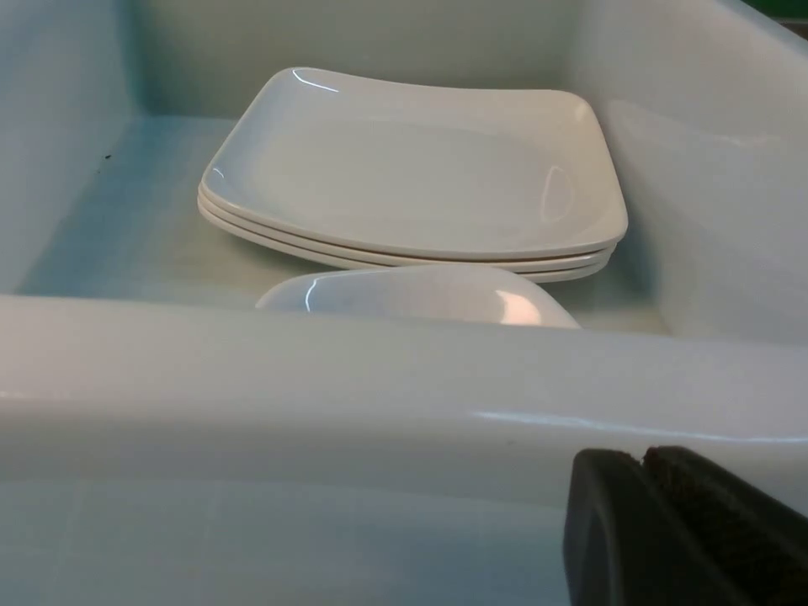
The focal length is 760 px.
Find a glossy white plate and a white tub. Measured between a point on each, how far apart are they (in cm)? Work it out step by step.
Glossy white plate: at (371, 165), depth ~ 47.1 cm
White tub: at (172, 447), depth ~ 12.5 cm
Offset across the image ~ 12.3 cm
Depth offset = 47.1 - 12.5 = 34.6 cm
Distance = sqrt(offset across the image**2 + depth offset**2) = sqrt(12.3**2 + 34.6**2) = 36.7 cm
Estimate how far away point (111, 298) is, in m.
0.391
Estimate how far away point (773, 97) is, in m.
0.318
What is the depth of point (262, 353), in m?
0.130
